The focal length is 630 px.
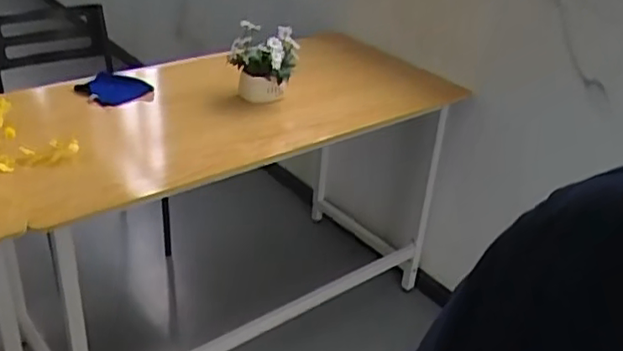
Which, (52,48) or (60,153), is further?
(52,48)

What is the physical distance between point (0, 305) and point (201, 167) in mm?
609

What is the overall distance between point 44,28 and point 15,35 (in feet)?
0.34

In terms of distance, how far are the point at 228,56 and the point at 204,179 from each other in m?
0.39

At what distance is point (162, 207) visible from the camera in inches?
73.97

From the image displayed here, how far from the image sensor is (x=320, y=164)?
7.014 ft

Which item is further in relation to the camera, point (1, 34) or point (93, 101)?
point (1, 34)

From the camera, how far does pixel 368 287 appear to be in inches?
77.55

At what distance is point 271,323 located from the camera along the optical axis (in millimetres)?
1733

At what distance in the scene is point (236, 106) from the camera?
151.8 cm

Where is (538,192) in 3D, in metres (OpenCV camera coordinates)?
(0.729, 0.055, 2.022)

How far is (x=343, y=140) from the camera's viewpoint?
1.49 metres

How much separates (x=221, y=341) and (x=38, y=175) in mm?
638

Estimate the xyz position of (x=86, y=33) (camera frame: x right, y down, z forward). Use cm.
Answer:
(-79.3, -50.1, 221.7)

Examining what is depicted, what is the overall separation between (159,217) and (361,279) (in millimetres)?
646

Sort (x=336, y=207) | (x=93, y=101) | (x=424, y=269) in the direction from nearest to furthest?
(x=93, y=101)
(x=424, y=269)
(x=336, y=207)

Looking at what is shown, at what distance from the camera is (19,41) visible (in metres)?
2.07

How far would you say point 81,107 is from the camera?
1.56 metres

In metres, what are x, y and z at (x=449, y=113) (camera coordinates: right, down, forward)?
(0.372, -0.166, 1.698)

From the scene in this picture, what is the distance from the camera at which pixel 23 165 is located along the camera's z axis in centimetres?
127.0

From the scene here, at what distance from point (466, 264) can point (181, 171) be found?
3.786ft

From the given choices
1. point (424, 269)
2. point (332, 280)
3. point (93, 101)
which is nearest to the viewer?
point (93, 101)

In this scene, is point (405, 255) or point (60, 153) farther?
point (405, 255)
